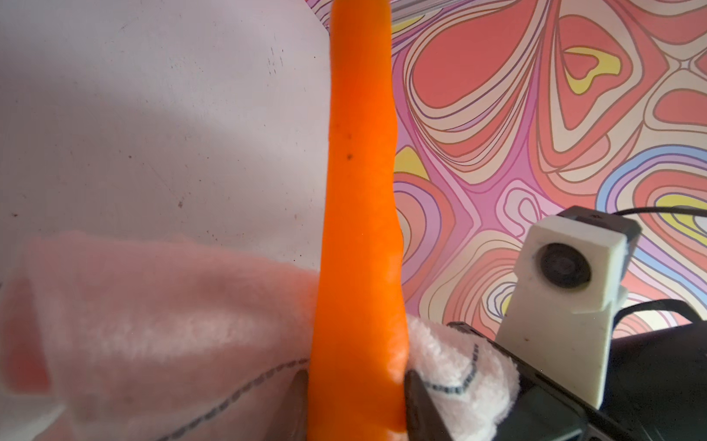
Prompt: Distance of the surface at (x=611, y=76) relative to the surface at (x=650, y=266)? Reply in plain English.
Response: The vector from the surface at (x=650, y=266) to the surface at (x=611, y=76) has a length of 37.4 centimeters.

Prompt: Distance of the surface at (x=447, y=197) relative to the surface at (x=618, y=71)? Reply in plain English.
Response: The vector from the surface at (x=618, y=71) to the surface at (x=447, y=197) has a length of 40.2 centimeters.

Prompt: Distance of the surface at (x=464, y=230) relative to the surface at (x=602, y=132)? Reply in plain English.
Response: The vector from the surface at (x=602, y=132) to the surface at (x=464, y=230) has a length of 33.0 centimeters.

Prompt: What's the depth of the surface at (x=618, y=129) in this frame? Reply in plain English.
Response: The surface at (x=618, y=129) is at a depth of 60.0 centimeters.

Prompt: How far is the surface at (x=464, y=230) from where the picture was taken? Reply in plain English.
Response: The range from the camera to the surface at (x=464, y=230) is 69.7 centimeters.

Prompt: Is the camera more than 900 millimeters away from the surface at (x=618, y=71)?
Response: no

